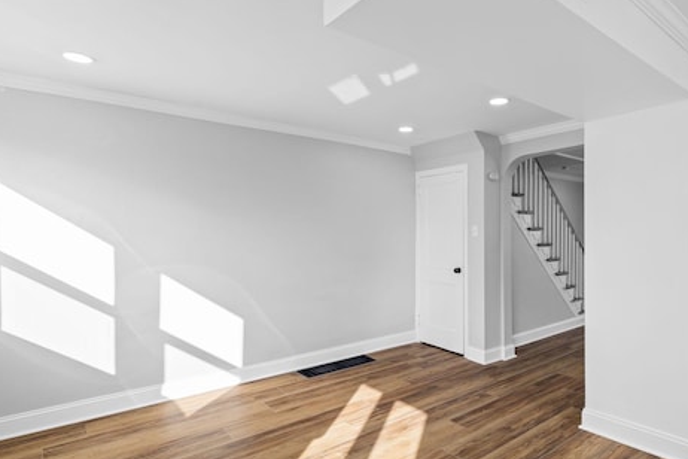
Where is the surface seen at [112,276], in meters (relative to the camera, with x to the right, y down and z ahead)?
(-1.82, 0.38, 3.62)

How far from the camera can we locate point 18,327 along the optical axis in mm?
3291

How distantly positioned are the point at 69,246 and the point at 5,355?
0.84 m

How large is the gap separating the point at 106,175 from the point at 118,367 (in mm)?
1547

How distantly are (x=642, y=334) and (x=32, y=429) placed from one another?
4350 millimetres

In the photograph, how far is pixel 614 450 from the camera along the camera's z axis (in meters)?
2.54

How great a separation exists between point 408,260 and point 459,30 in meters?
3.88

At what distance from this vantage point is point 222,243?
4.09 metres

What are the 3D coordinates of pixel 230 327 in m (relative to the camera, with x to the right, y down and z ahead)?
(-1.05, 0.92, 4.11)

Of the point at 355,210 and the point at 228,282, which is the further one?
the point at 355,210

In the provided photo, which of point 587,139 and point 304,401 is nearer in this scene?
point 587,139

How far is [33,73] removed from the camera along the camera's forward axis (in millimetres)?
3255

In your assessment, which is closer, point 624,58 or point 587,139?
point 624,58

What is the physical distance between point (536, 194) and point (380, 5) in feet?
16.8

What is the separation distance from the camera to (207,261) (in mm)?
4022

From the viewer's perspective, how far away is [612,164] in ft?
8.90

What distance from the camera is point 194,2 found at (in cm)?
215

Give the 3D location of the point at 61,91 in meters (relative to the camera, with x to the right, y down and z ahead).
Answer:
(-2.07, -1.02, 3.44)

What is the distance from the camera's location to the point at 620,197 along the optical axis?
2671 mm

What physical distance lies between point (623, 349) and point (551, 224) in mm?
3651

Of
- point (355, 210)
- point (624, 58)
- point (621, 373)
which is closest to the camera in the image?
point (624, 58)

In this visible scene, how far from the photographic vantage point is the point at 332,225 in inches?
186

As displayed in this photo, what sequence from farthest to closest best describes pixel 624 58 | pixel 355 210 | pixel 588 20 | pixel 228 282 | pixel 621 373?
pixel 355 210
pixel 228 282
pixel 621 373
pixel 624 58
pixel 588 20
